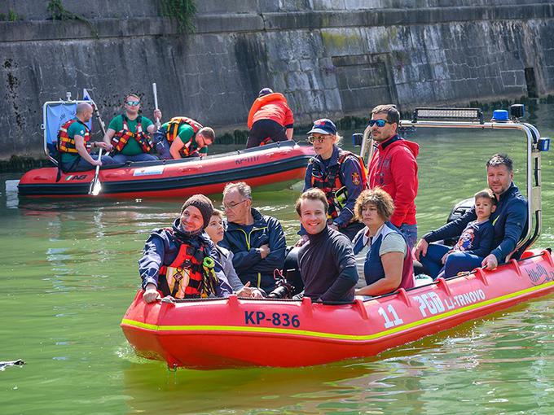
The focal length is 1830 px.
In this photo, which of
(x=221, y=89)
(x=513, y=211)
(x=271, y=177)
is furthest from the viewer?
(x=221, y=89)

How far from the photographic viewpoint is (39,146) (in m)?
27.9

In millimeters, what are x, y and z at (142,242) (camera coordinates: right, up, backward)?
(-1381, -355, -18698)

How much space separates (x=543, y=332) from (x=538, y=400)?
2.70 metres

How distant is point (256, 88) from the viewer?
33376mm

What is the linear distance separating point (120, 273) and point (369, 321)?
16.6ft

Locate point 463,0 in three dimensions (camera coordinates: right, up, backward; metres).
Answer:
(4.24, 4.72, -41.55)

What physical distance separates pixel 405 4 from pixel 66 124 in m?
17.1

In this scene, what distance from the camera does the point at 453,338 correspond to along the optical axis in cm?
1263

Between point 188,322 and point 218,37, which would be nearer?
point 188,322

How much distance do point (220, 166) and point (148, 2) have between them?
305 inches

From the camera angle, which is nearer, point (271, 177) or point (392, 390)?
point (392, 390)

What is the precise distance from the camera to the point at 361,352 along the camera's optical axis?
11548 millimetres

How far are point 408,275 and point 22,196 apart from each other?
496 inches

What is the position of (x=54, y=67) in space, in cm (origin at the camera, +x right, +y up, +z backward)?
(-345, 216, -2825)

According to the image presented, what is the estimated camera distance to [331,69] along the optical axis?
119 ft

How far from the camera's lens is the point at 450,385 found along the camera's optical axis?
10.7 meters

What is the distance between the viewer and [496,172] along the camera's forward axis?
13457 mm

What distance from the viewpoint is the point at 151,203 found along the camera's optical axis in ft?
76.7

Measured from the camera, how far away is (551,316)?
13.5 m

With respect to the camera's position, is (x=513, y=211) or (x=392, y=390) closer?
(x=392, y=390)

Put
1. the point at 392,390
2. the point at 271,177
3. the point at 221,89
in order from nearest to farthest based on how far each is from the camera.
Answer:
the point at 392,390
the point at 271,177
the point at 221,89

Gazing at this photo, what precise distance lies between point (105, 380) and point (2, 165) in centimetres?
1669
